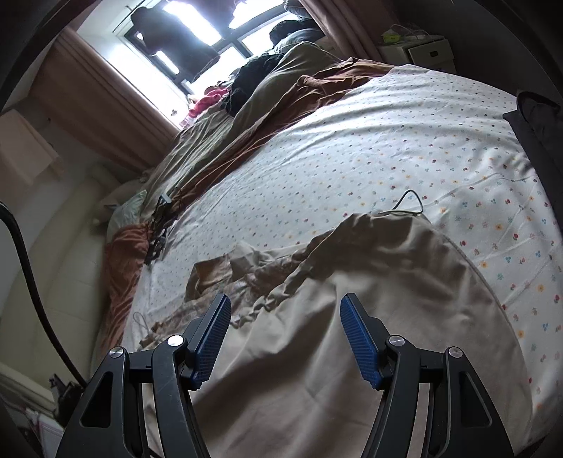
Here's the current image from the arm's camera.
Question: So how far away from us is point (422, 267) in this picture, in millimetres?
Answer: 190 mm

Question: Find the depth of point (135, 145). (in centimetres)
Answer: 126.7 cm

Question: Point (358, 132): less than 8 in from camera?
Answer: No

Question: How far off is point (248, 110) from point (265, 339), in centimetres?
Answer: 89.6 cm

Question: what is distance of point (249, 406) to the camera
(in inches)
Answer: 7.9 in

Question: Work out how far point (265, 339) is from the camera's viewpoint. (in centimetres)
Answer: 24.5 cm

